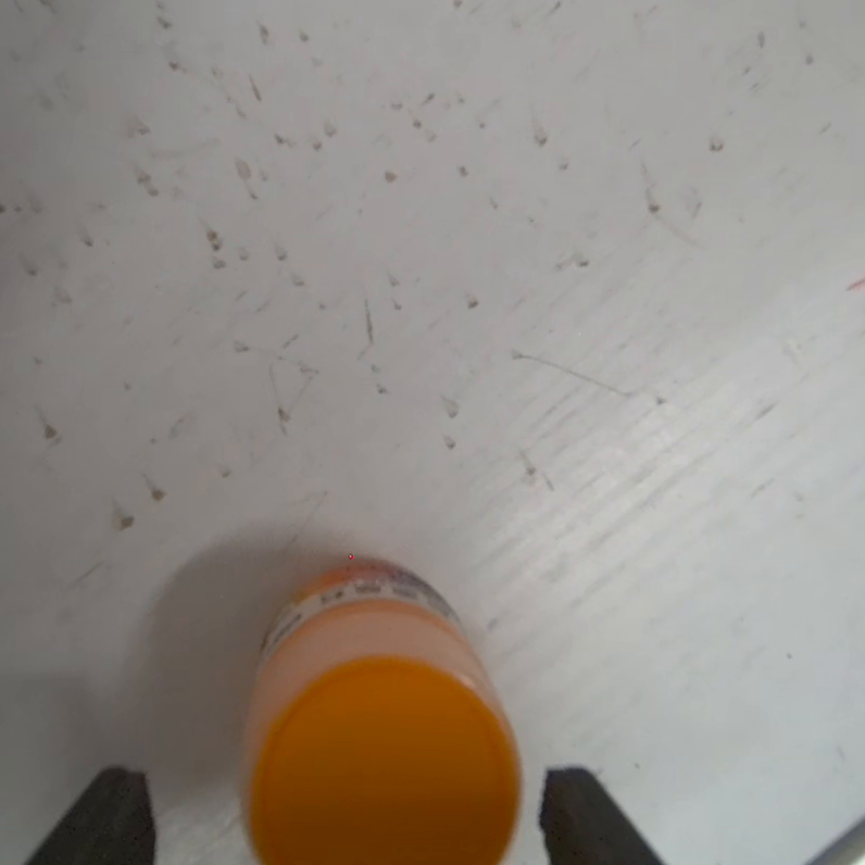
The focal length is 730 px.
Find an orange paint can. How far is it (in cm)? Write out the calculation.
Location: (380, 798)
Edge pixels: (243, 744), (517, 749)
Apparent size = sqrt((517 - 243)^2 + (749 - 744)^2) = 274 px
Physical size ≈ 3.3 cm
Depth = focal length * physical size / apparent size = 730 * 3.3 / 274 = 8.8 cm
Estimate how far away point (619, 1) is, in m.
0.117
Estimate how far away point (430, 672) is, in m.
0.089
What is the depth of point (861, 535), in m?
0.121
